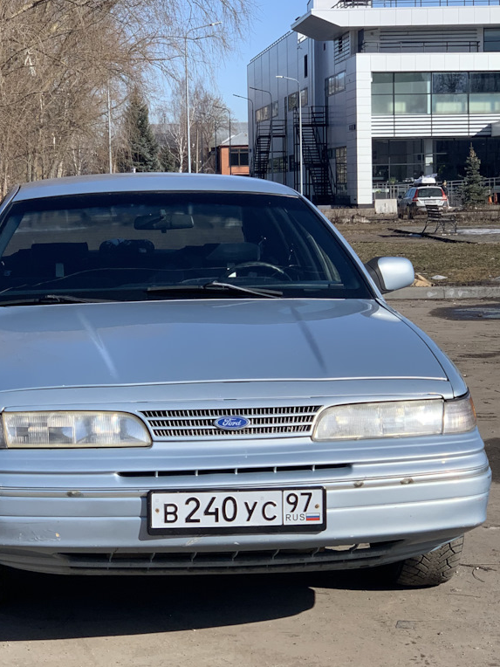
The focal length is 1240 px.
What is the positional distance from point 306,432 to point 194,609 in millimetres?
992

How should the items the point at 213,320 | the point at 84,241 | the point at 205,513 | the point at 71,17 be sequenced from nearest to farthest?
the point at 205,513, the point at 213,320, the point at 84,241, the point at 71,17

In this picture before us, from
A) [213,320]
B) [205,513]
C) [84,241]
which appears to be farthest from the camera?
[84,241]

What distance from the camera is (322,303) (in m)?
5.06

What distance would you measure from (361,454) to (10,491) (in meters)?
1.12

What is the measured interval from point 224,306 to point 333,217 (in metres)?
54.6

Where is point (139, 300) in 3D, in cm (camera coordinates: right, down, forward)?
(-45, -13, 505)

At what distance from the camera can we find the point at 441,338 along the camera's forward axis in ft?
43.6

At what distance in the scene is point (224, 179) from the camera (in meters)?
6.26

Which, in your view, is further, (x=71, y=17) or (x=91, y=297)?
(x=71, y=17)

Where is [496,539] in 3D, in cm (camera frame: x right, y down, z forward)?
(109, 92, 558)

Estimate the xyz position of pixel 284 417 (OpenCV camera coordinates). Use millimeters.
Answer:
(111, 269, 3975)

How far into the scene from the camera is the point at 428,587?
15.9 ft

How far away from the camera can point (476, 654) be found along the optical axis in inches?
163

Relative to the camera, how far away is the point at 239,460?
12.7 ft

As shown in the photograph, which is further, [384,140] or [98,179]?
[384,140]

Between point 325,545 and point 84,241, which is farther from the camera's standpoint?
point 84,241

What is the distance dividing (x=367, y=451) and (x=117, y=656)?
1073 millimetres

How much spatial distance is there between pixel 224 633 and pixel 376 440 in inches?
35.1

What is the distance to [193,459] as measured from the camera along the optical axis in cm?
385

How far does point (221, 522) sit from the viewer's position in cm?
383

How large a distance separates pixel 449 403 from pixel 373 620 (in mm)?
867

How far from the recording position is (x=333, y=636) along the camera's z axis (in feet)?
14.2
